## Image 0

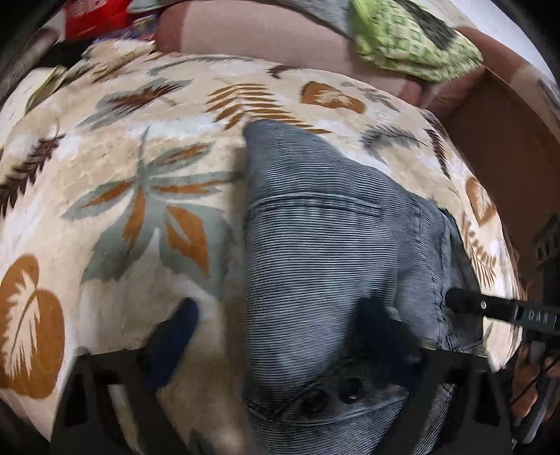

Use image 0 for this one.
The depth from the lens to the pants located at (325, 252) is 97 millimeters.
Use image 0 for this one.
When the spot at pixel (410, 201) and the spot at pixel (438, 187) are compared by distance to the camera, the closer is the spot at pixel (410, 201).
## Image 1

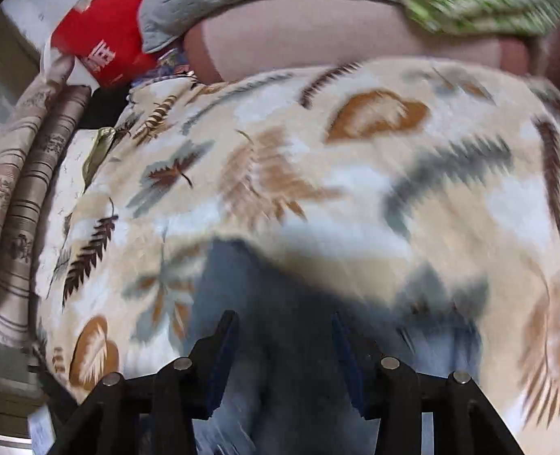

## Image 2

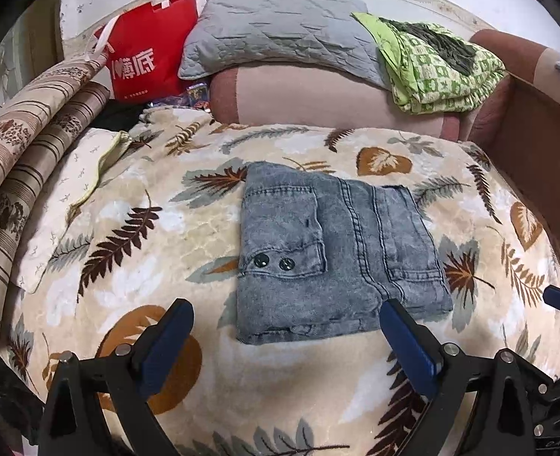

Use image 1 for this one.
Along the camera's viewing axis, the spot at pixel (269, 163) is 305 millimeters out.
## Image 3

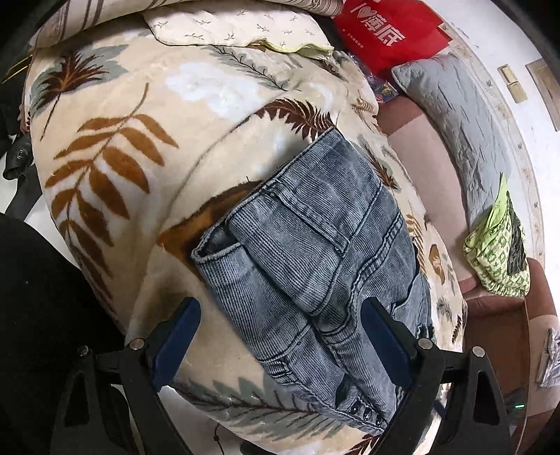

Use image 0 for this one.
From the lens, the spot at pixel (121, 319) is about 98 millimeters away.
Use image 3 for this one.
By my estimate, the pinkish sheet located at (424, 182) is 559 millimeters from the camera.
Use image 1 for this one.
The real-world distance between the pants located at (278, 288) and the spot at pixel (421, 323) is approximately 127 millimeters.
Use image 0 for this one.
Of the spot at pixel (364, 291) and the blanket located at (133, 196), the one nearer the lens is the spot at pixel (364, 291).
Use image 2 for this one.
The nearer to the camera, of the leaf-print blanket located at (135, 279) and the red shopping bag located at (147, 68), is the leaf-print blanket.
